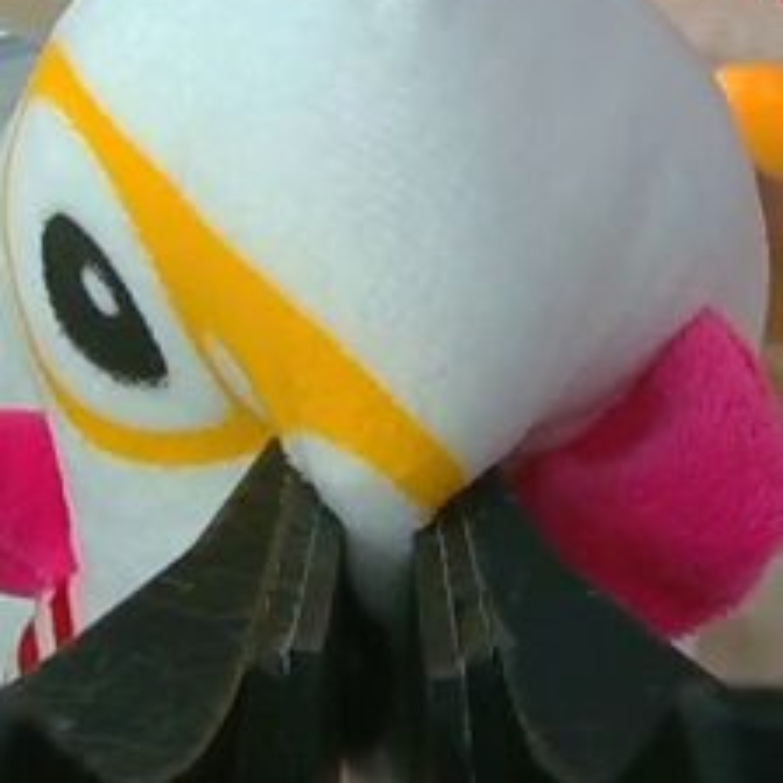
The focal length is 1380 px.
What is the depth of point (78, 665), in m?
0.084
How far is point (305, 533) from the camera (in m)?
0.111
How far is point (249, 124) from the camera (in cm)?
13.1
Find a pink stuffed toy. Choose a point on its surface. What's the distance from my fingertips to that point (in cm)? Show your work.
Where the fingertips would meet: at (357, 452), depth ≈ 14.9 cm
Pink stuffed toy: at (340, 211), depth ≈ 12.5 cm
Forward = object depth - fingertip depth = 12.5 - 14.9 = -2.4 cm
Right of the fingertips ≈ -0.1 cm
Down from the fingertips ≈ -2.5 cm
Distance = √(forward² + right² + down²) = √((-2.4)² + (-0.1)² + (-2.5)²) = 3.5 cm
